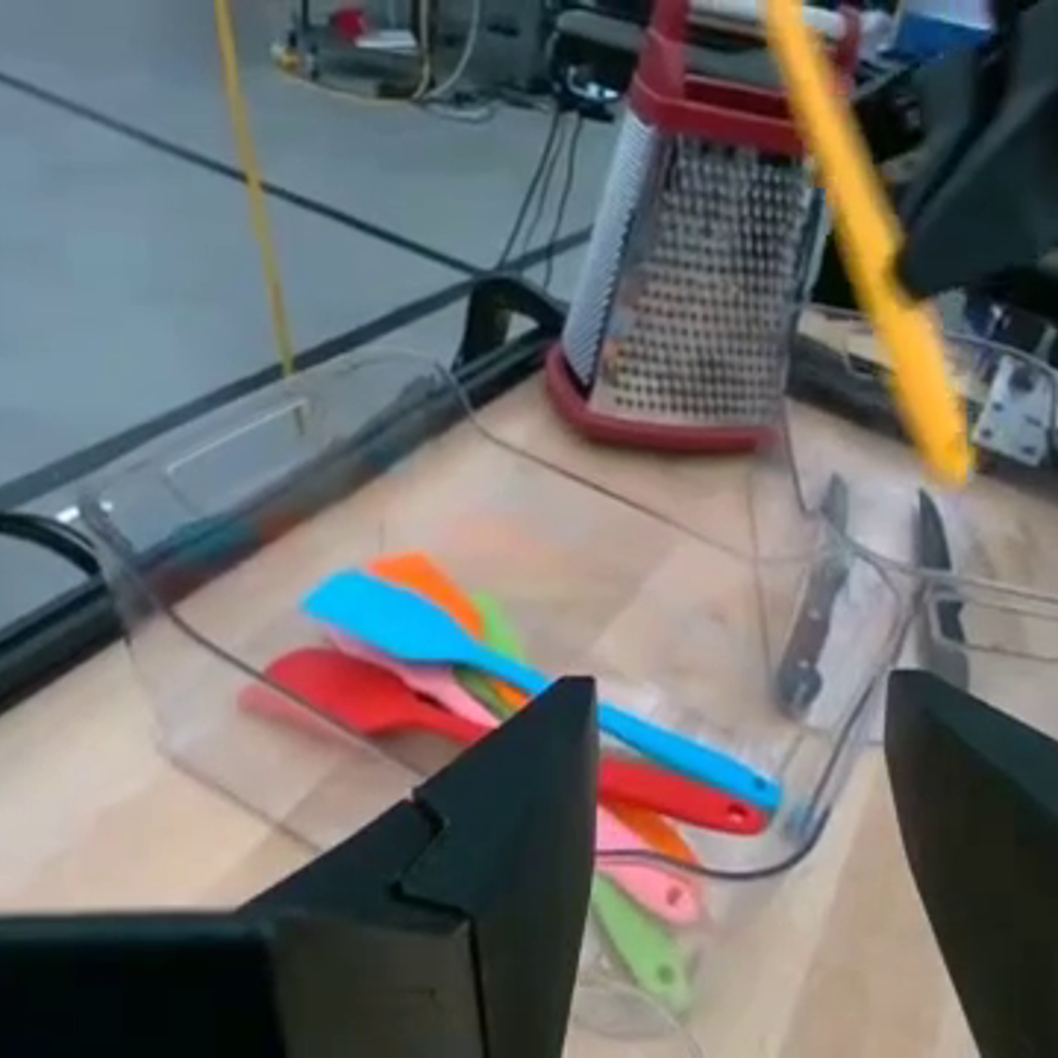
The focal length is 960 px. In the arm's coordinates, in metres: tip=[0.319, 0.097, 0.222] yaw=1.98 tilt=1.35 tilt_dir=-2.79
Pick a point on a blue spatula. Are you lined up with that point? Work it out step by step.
Blue spatula: at (365, 606)
Going straight down, the gripper lands: below the image
Error right in the image ≈ -0.089 m
Error up in the image ≈ 0.236 m
Image right, in the arm's axes = (cos(yaw), sin(yaw)) = (cos(1.98), sin(1.98)) = (-0.398, 0.917)
Image up, in the arm's axes = (-sin(yaw), cos(yaw)) = (-0.917, -0.398)
Move = error right · image right + error up · image up = -0.089 · (-0.398, 0.917) + 0.236 · (-0.917, -0.398) = (-0.181, -0.176) m
Target = tip + move = (0.319, 0.097) + (-0.181, -0.176) = (0.138, -0.079) m
Distance to move = √((-0.181)² + (-0.176)²) = 0.252 m
Lined up (within 0.02 m)? 0.252 ≥ 0.02, so no
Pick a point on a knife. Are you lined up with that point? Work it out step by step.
Knife: at (797, 671)
Going straight down, the gripper lands: below the image
Error right in the image ≈ 0.108 m
Error up in the image ≈ 0.262 m
Image right, in the arm's axes = (cos(yaw), sin(yaw)) = (cos(1.98), sin(1.98)) = (-0.398, 0.917)
Image up, in the arm's axes = (-sin(yaw), cos(yaw)) = (-0.917, -0.398)
Move = error right · image right + error up · image up = 0.108 · (-0.398, 0.917) + 0.262 · (-0.917, -0.398) = (-0.283, -0.005) m
Target = tip + move = (0.319, 0.097) + (-0.283, -0.005) = (0.036, 0.092) m
Distance to move = √((-0.283)² + (-0.005)²) = 0.283 m
Lined up (within 0.02 m)? 0.283 ≥ 0.02, so no
